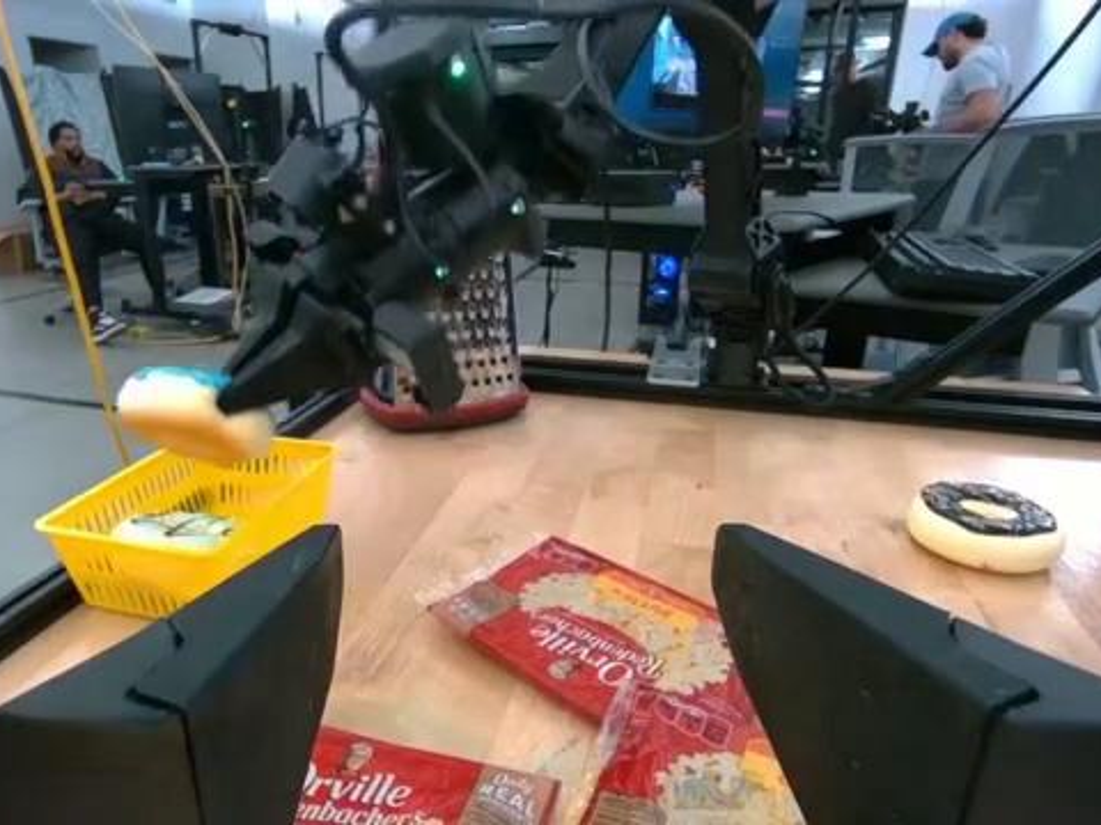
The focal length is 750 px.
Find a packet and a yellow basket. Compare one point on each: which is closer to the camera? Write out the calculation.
Packet: at (377, 782), depth ≈ 28.4 cm
Yellow basket: at (138, 576), depth ≈ 38.5 cm
Depths: 28.4 < 38.5
Closer to the camera: packet
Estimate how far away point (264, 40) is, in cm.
484.3
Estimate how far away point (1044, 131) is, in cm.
158.6
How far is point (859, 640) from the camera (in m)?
0.074
